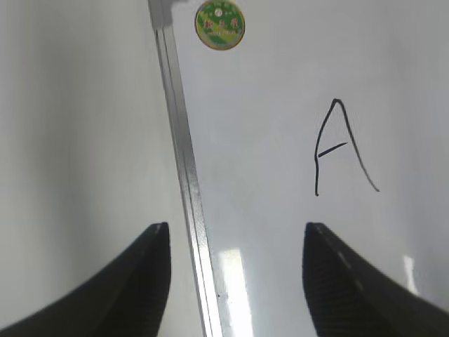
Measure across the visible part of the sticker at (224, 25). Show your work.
Physical span ≈ 5.4 cm
Endpoints: (195, 25), (244, 25)
Span in pixels = 244 - 195 = 49 px
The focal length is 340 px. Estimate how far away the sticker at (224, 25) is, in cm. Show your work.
Depth = focal length · physical span / span in pixels = 340 · 5.4 / 49 = 37.5 cm
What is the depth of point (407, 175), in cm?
40.7
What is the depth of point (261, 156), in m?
0.377
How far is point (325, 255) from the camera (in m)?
0.094
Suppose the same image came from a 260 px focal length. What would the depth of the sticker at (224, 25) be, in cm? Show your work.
Depth = focal length · physical span / span in pixels = 260 · 5.4 / 49 = 28.7 cm
